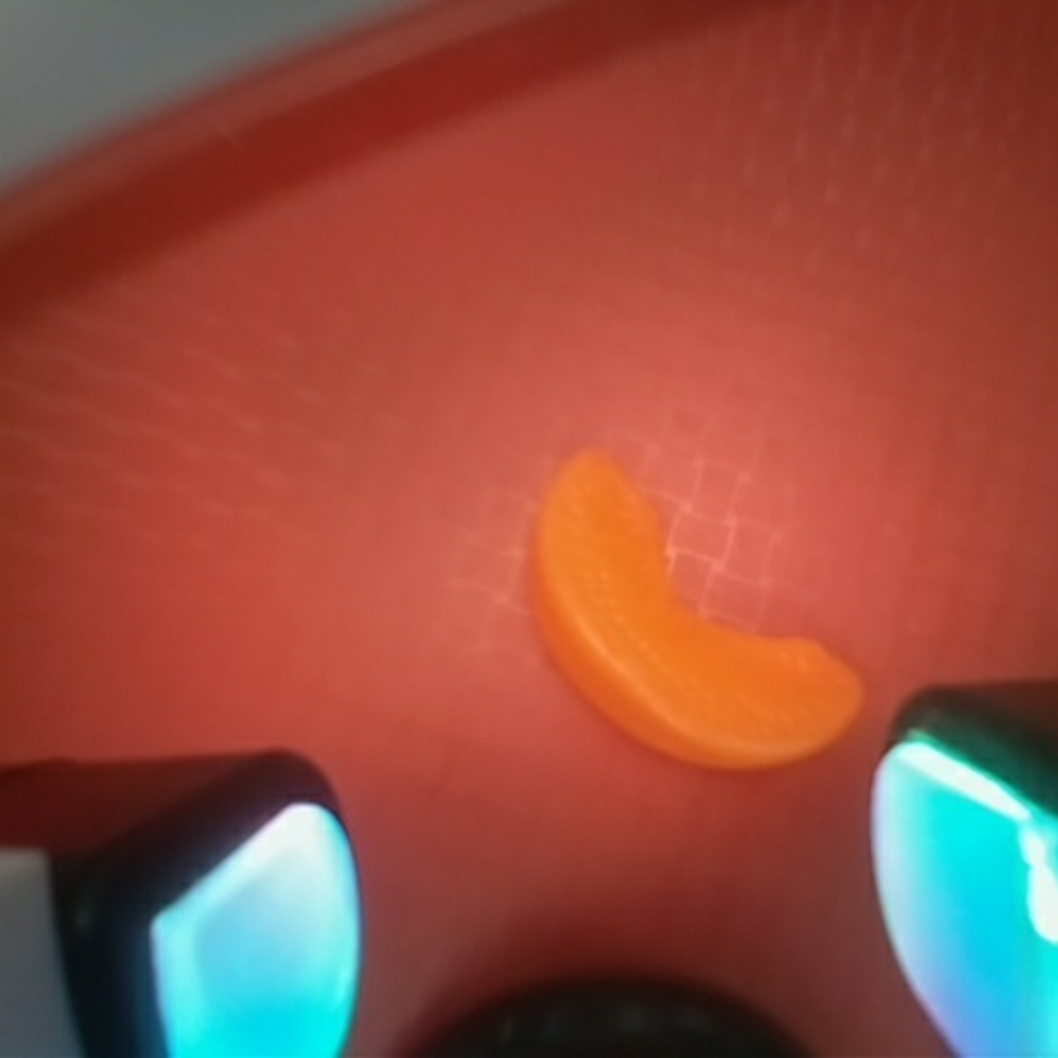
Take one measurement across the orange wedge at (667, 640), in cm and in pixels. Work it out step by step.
Physical span: about 5.3 cm
Edge pixels: (534, 524), (803, 759)
Span in pixels = sqrt((803 - 534)^2 + (759 - 524)^2) = 357 px
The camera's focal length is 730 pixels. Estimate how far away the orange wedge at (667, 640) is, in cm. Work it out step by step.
Distance from the camera = focal length * physical span / span in pixels = 730 * 5.3 / 357 = 10.8 cm
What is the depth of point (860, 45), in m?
0.145
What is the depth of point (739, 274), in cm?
13.4
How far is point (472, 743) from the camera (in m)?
0.117
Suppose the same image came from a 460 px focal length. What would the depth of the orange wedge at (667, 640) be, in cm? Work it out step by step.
Distance from the camera = focal length * physical span / span in pixels = 460 * 5.3 / 357 = 6.8 cm
